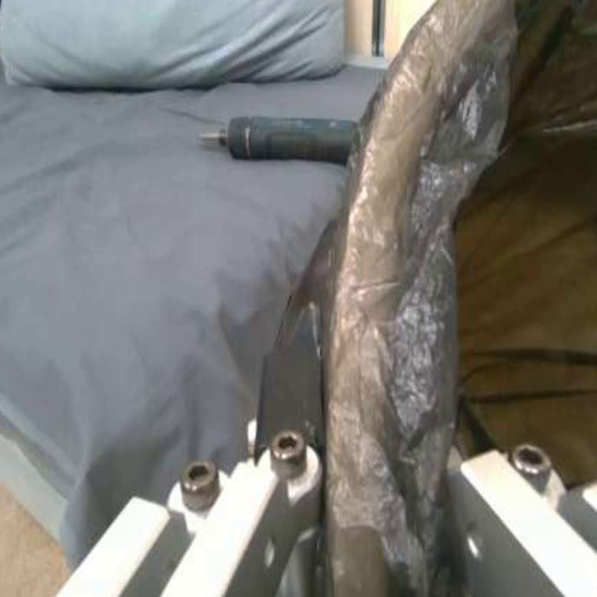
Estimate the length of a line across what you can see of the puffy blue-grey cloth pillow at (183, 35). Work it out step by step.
Physical span ≈ 63.2 cm
Opposite edges: (0, 35), (343, 35)
Apparent span = 343 − 0 = 343 px
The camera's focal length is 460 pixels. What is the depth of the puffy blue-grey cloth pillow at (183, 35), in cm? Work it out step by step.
Distance = focal length × physical span / apparent span = 460 × 63.2 / 343 = 84.8 cm
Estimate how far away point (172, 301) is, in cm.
37.3
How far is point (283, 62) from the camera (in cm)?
77.6
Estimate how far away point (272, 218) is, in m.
0.473
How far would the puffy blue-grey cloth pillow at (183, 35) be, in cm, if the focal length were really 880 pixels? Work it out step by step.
Distance = focal length × physical span / apparent span = 880 × 63.2 / 343 = 162.1 cm
